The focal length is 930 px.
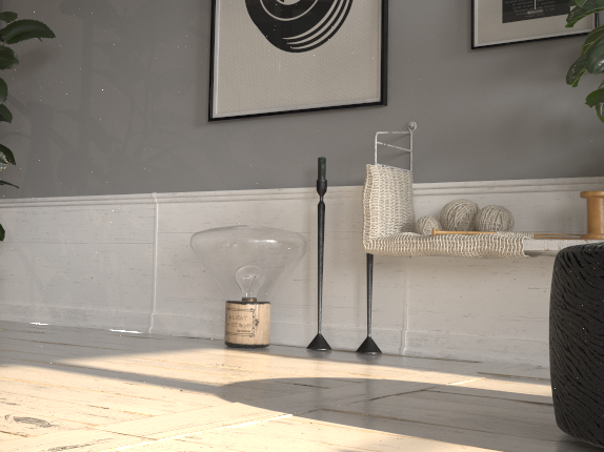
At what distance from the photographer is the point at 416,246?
299cm

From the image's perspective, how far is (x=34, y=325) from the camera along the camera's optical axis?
4162mm

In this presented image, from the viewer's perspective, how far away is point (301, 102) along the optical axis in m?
3.59

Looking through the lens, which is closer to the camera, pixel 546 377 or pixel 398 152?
pixel 546 377

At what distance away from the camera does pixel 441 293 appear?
3265mm

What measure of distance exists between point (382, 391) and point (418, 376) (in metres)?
0.37

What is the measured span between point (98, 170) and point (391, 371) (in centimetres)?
201

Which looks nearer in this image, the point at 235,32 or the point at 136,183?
the point at 235,32

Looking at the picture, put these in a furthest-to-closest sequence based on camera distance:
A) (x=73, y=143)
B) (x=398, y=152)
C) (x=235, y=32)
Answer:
(x=73, y=143)
(x=235, y=32)
(x=398, y=152)

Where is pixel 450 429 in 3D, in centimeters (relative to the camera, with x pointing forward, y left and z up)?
(176, -27, -37)

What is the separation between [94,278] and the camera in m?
4.17

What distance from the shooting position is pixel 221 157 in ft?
12.5

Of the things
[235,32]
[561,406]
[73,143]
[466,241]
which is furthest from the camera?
[73,143]

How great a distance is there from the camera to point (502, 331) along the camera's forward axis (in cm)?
314

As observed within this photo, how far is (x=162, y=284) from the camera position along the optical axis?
13.0 feet

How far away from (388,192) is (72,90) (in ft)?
6.22

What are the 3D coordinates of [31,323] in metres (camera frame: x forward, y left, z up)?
(4.34, 1.28, -0.46)

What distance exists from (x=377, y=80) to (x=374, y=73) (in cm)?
3

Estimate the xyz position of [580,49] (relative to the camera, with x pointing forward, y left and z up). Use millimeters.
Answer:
(3049, -885, 565)

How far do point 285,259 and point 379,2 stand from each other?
1008mm

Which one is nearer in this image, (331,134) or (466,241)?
(466,241)

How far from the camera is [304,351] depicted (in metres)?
3.29

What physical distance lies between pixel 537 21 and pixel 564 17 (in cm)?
9
